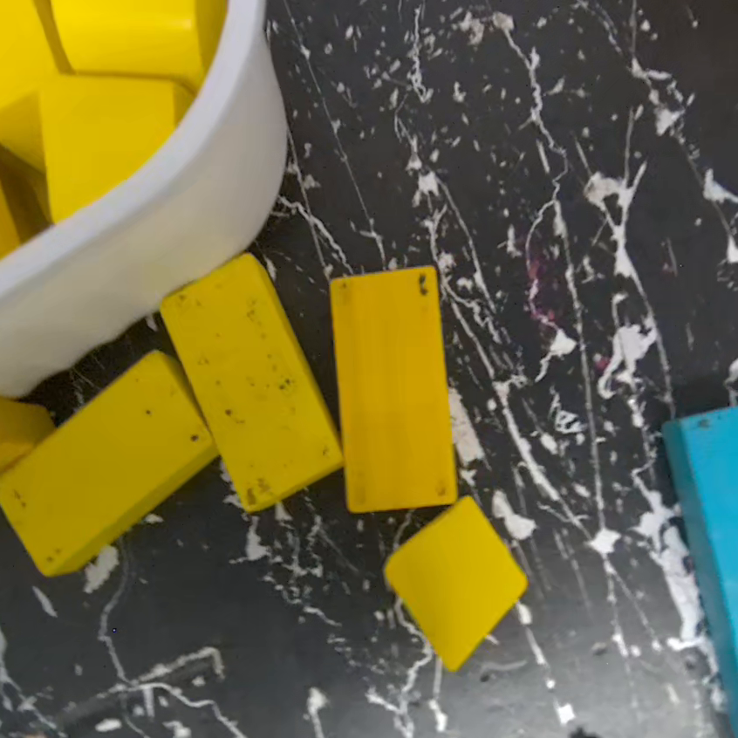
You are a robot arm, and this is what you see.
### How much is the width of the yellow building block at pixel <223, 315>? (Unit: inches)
1.2 in

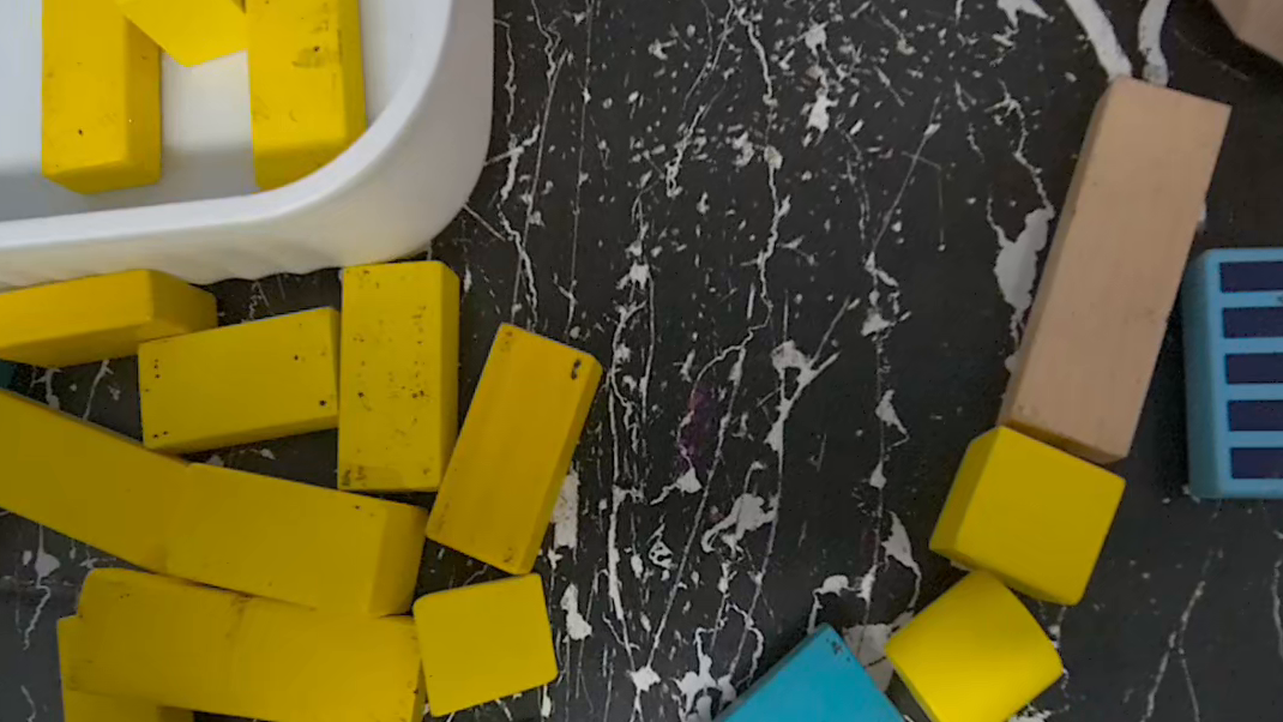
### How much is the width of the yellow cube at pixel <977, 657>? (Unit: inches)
1.3 in

